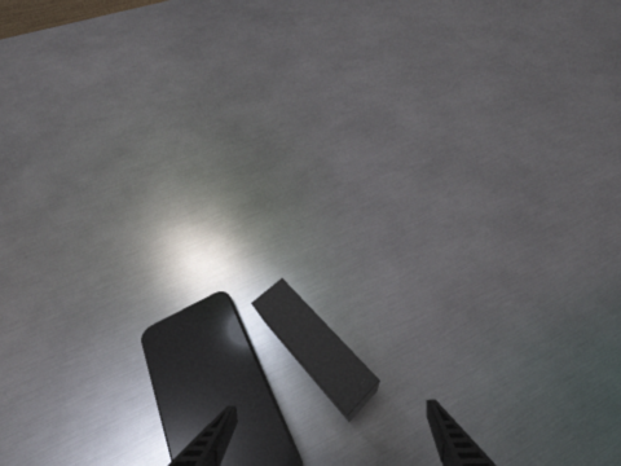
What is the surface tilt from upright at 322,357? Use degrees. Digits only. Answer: 90
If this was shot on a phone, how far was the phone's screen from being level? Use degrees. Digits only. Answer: 34
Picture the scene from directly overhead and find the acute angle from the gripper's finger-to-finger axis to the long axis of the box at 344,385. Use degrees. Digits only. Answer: 48
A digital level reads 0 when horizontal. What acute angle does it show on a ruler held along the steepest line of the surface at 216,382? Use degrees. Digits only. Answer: 0
